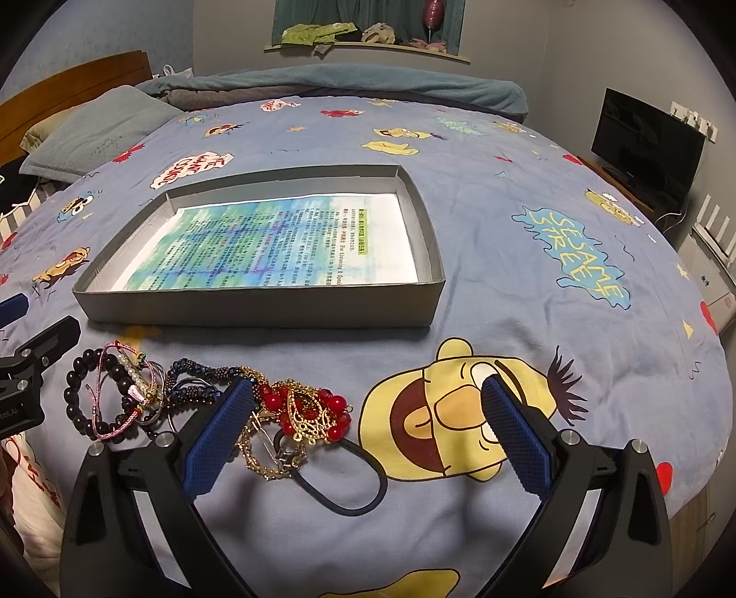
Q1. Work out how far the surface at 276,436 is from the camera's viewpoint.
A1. From the lens, the surface at 276,436 is about 0.133 metres away.

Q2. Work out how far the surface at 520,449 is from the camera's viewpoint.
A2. From the lens, the surface at 520,449 is about 0.071 metres away.

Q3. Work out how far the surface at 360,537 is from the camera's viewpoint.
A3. From the lens, the surface at 360,537 is about 0.104 metres away.

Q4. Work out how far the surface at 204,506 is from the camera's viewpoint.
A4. From the lens, the surface at 204,506 is about 0.108 metres away.

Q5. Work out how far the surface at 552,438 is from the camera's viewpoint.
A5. From the lens, the surface at 552,438 is about 0.063 metres away.

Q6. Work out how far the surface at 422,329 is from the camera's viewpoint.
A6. From the lens, the surface at 422,329 is about 0.169 metres away.

